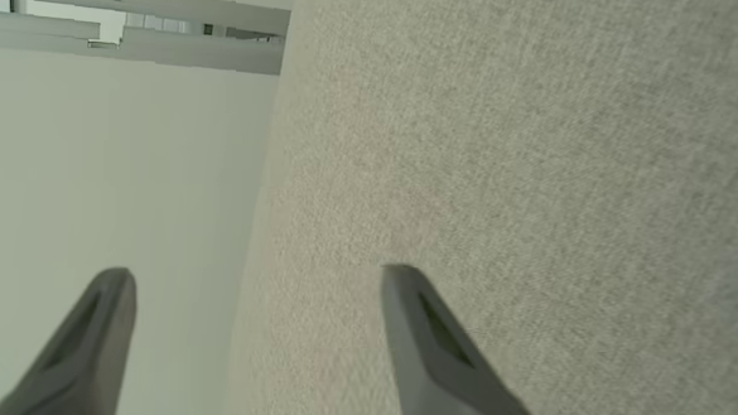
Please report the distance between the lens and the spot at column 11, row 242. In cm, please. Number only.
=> 73.2
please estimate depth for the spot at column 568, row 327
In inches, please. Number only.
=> 6.6
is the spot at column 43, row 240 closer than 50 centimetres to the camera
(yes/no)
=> No
